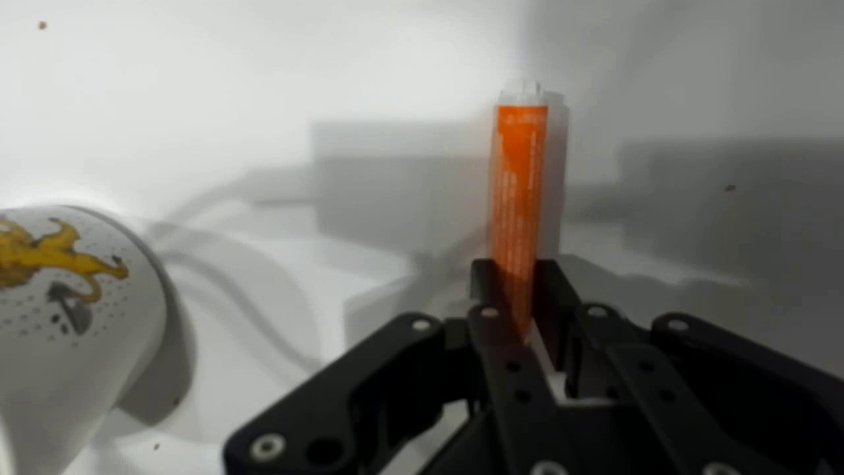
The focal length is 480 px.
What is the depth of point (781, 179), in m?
0.179
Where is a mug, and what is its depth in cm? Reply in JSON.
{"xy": [66, 355], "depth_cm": 12.8}
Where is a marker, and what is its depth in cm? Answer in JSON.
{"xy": [519, 179], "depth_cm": 15.8}
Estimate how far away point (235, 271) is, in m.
0.188
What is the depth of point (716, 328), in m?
0.120
